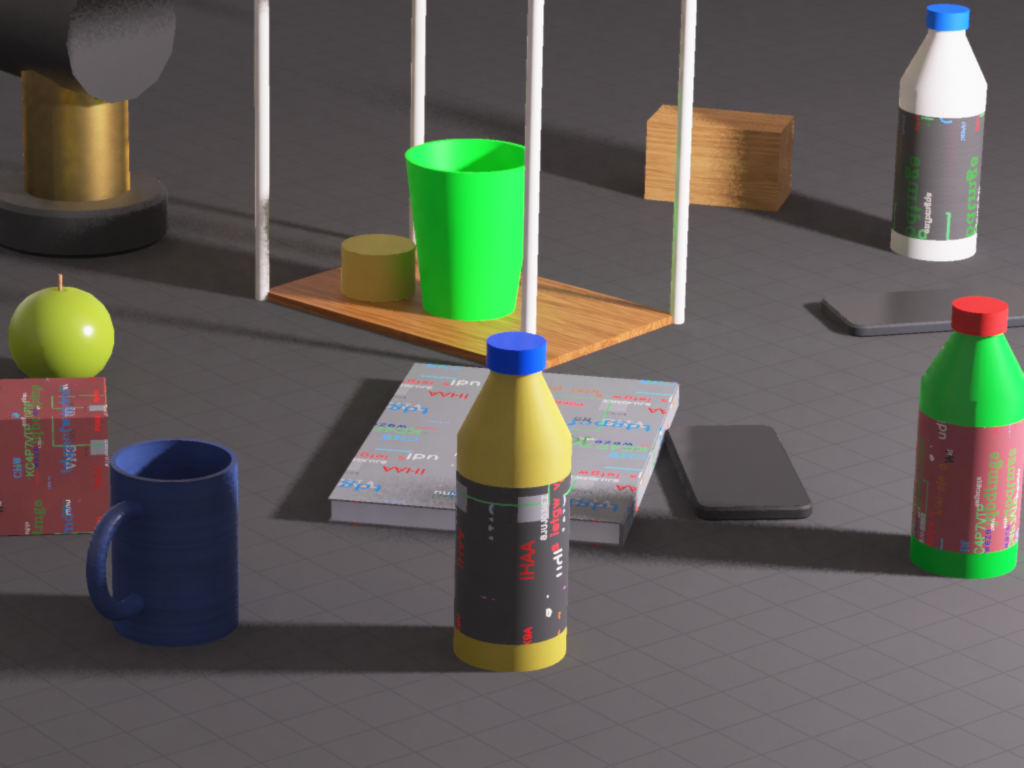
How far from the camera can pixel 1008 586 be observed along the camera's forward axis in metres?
1.844

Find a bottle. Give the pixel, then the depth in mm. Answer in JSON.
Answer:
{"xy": [939, 143], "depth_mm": 2395}

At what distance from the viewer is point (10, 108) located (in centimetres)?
278.0

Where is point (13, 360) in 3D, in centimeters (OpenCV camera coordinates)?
(-31.9, -1.5, 217.1)

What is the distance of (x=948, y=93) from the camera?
2.383 metres

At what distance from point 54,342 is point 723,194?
643mm

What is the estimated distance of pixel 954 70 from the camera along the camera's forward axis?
7.827 feet

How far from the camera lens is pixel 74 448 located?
1871 mm

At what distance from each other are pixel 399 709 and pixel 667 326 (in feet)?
2.112

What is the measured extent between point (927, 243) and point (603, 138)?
0.393 m

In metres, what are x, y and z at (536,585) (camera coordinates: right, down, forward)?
(0.012, 0.102, 1.709)

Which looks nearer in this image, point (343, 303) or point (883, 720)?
point (883, 720)

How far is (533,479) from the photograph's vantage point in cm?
168.9

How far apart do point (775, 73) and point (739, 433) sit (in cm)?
95.8

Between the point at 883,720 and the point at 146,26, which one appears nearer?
the point at 883,720

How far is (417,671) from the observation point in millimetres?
1719

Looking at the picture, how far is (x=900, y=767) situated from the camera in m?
1.624

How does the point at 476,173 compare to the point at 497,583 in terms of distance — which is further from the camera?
the point at 476,173
